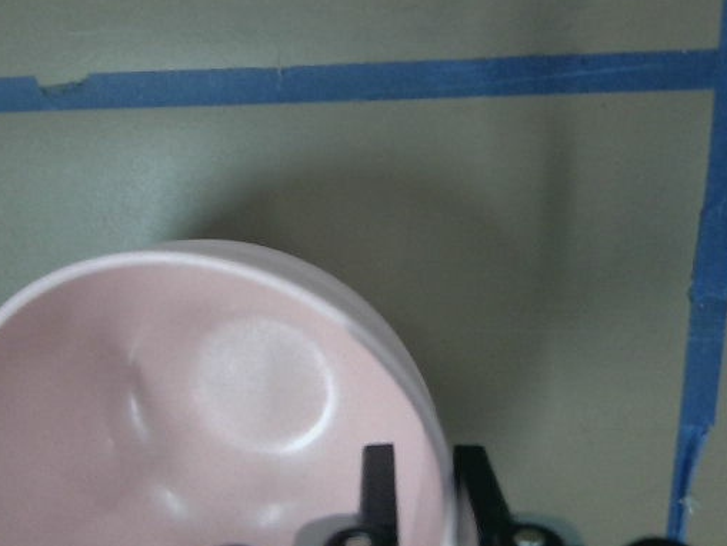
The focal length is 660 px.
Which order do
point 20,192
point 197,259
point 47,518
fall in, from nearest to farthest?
point 197,259 → point 47,518 → point 20,192

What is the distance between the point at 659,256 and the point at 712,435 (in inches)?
2.28

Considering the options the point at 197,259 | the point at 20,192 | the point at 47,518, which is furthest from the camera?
the point at 20,192

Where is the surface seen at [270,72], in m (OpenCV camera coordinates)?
(-0.025, -0.055, 0.179)

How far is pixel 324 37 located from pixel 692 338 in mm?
131

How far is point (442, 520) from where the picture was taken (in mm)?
152

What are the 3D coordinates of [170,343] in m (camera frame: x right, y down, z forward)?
(-0.056, 0.021, 0.195)

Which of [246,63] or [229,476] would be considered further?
[229,476]

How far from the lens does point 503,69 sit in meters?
0.171

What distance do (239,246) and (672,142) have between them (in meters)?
0.118

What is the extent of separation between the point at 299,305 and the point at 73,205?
2.97 inches

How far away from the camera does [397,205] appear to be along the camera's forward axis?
186mm

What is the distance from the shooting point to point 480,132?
177mm

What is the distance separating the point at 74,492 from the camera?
186 millimetres

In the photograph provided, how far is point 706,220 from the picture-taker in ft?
0.578

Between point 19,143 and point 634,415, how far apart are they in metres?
0.198

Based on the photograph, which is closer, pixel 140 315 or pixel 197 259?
pixel 197 259

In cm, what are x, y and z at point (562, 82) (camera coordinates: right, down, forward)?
(5.2, -5.0, 17.0)

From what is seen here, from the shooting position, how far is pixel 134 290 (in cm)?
17.8

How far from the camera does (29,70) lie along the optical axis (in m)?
0.188

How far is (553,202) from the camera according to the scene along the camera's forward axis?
180 millimetres

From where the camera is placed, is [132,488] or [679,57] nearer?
[679,57]
